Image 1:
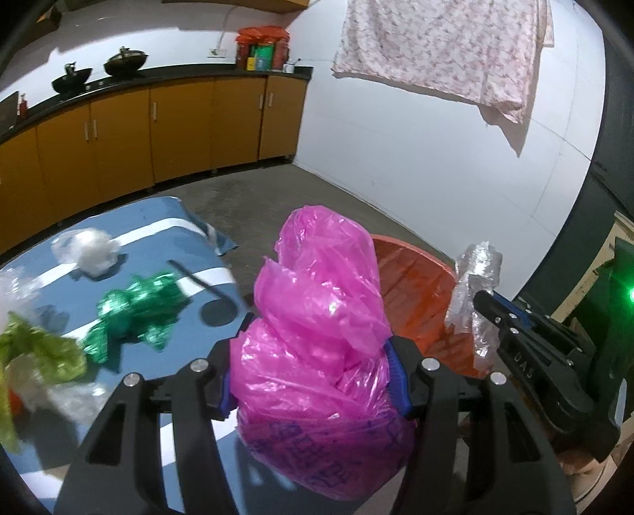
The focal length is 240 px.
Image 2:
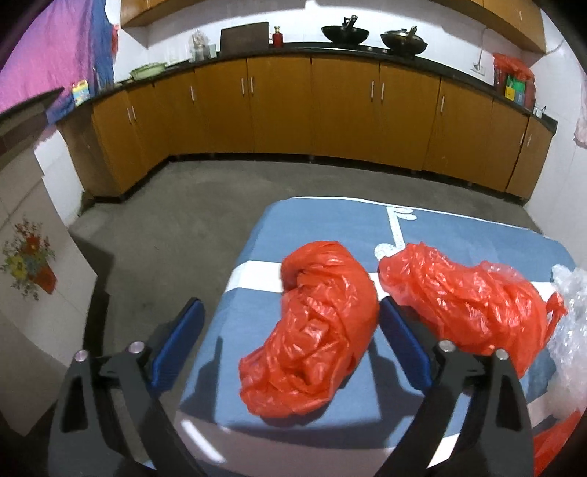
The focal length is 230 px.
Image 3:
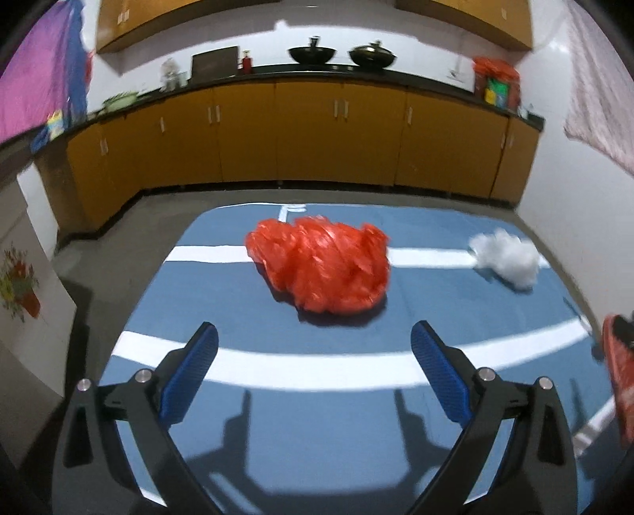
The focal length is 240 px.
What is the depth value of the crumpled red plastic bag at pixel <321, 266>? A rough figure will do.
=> 18 centimeters
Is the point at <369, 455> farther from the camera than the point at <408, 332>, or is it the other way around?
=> the point at <408, 332>
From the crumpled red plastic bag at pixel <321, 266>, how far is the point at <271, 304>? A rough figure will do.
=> 7 centimeters
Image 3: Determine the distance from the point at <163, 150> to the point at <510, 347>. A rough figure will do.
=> 190 centimeters
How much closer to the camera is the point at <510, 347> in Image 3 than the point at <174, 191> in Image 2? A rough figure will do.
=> 112 centimeters
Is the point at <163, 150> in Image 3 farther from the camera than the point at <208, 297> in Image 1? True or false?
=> true
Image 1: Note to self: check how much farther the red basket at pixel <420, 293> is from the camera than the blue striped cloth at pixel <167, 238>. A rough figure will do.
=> 10 centimeters
